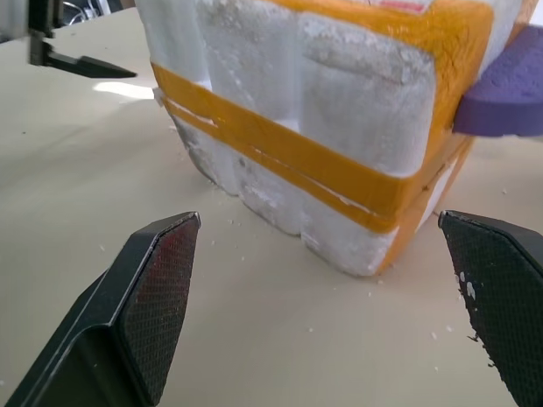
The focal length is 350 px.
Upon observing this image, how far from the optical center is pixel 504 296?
0.073m

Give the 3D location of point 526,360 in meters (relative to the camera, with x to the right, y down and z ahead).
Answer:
(0.049, 0.030, 0.066)

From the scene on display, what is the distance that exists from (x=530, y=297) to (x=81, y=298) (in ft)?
0.277

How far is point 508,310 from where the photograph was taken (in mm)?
71

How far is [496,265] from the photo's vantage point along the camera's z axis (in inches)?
3.00

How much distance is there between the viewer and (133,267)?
0.068 meters

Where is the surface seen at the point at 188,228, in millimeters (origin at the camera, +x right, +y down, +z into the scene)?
(-23, 7, 95)

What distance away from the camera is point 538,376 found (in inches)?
2.60

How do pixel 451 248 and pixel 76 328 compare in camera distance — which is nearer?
pixel 76 328

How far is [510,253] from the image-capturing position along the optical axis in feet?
0.235

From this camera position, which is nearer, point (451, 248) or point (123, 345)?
point (123, 345)

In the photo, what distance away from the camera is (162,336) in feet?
0.239

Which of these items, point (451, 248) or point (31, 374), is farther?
point (451, 248)

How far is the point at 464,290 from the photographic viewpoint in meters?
0.090

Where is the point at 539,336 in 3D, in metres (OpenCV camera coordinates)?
(0.051, 0.025, 0.065)

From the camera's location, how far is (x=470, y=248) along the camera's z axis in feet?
0.287
